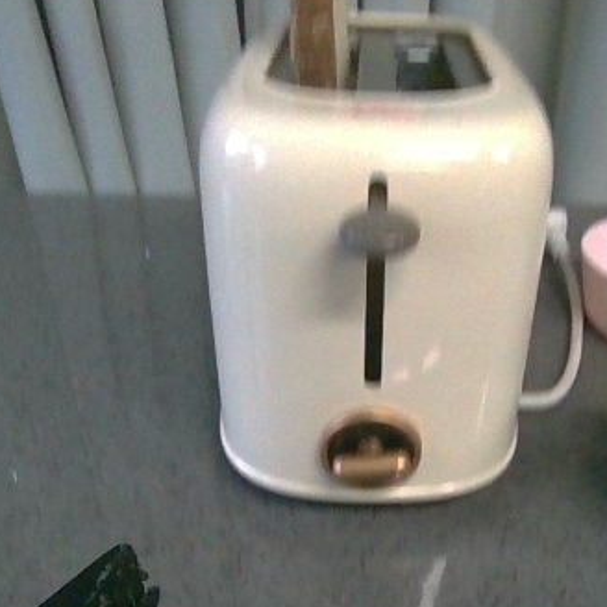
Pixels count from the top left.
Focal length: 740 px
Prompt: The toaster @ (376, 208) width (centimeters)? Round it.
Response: 12cm.

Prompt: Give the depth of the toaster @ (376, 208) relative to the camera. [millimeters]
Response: 225mm.

